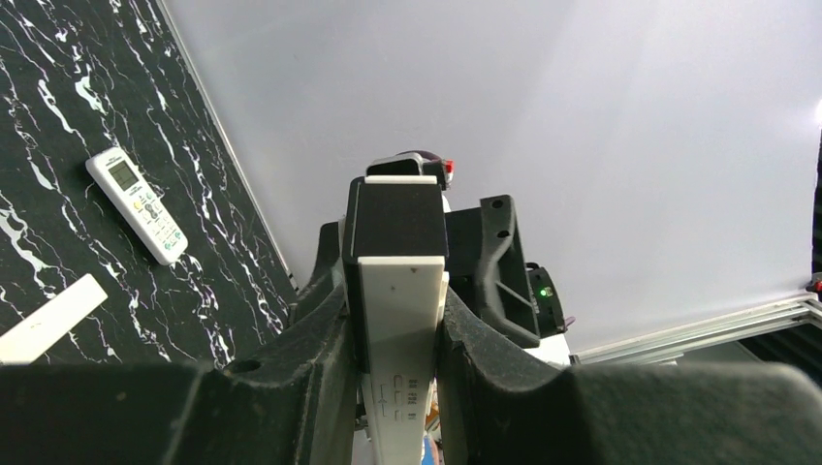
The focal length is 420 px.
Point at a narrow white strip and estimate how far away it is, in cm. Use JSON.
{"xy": [38, 331], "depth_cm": 32.4}
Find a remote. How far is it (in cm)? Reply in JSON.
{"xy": [115, 173], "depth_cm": 42.4}
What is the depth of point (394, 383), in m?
0.12
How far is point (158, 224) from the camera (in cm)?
46.1
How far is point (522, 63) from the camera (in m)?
0.69
